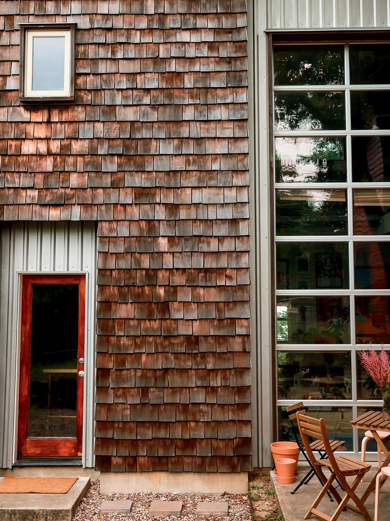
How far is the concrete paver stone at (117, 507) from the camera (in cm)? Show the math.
Edge pixels: (99, 507), (132, 507)
Real size ~ 28.2 cm
Size in pixels = 132 - 99 = 33 px
Focal length ~ 410 px
Depth = focal length * real size / size in pixels = 410 * 28.2 / 33 = 350.4 cm
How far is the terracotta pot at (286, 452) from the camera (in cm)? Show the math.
Edge pixels: (294, 442), (294, 471)
Real size ~ 27.5 cm
Size in pixels = 471 - 442 = 29 px
Depth = focal length * real size / size in pixels = 410 * 27.5 / 29 = 388.8 cm
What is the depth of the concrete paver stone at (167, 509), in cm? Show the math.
Edge pixels: (149, 508), (182, 508)
Real size ~ 28.3 cm
Size in pixels = 182 - 149 = 33 px
Depth = focal length * real size / size in pixels = 410 * 28.3 / 33 = 351.6 cm
